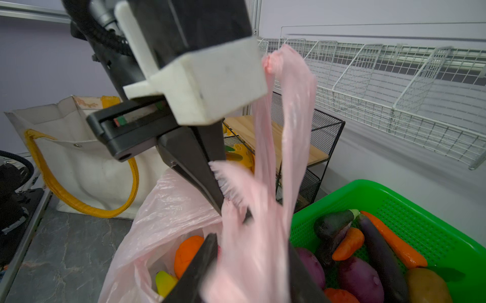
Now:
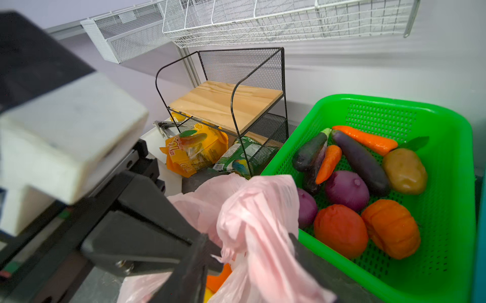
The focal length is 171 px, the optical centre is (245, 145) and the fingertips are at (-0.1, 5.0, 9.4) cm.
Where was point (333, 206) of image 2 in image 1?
[345, 291]
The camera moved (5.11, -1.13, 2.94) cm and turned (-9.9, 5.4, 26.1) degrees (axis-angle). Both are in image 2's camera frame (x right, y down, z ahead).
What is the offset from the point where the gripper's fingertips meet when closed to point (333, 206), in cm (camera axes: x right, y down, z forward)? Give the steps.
Same point in image 1: (345, 291)
Lens distortion: small, but non-square pixels can throw off triangulation
Depth ≈ 28.0 cm
Right of the camera ≈ 14.5 cm
Down from the camera ≈ 9.3 cm
Offset = (right, down, depth) − fingertips = (14.5, 9.3, 28.0) − (-0.1, 5.0, 9.4) = (14.6, 4.3, 18.6) cm
Between the fingers? no
